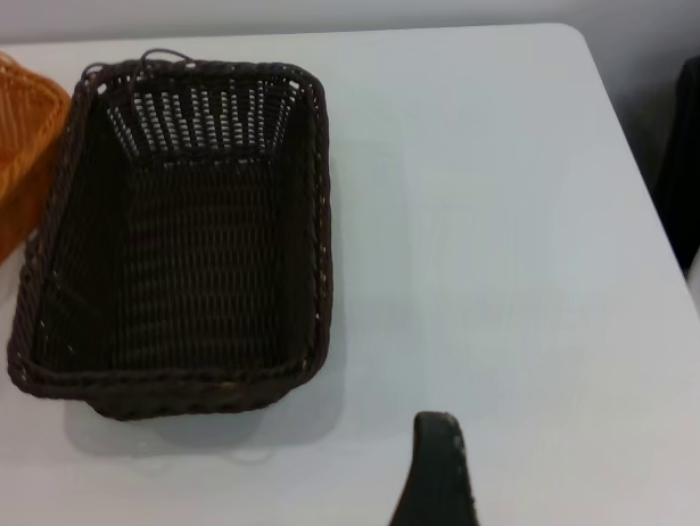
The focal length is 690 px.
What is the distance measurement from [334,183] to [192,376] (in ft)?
0.844

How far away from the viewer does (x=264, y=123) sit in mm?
606

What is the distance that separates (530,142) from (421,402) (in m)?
0.278

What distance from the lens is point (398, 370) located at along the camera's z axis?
510 millimetres

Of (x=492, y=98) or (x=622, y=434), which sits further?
(x=492, y=98)

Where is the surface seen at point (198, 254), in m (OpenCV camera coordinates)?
(-0.124, -0.007, 0.567)

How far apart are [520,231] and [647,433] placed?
18.5 centimetres

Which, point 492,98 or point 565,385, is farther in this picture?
point 492,98

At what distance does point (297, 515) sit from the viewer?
1.487ft

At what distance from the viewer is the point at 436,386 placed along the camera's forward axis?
0.503 meters

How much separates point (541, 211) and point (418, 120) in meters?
0.148

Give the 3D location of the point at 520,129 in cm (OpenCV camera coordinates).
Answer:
(15.8, -12.4, 64.9)

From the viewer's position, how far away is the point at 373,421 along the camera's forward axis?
19.21 inches

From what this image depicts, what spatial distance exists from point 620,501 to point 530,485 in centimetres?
5.7

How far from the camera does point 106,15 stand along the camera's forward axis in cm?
75.2

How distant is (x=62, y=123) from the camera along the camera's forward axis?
0.563m

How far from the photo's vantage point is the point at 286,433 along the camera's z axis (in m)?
0.485

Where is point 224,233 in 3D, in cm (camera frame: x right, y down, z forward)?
(-10.5, -2.4, 57.9)

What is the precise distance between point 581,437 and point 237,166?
0.360m

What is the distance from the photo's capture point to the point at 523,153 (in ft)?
2.074
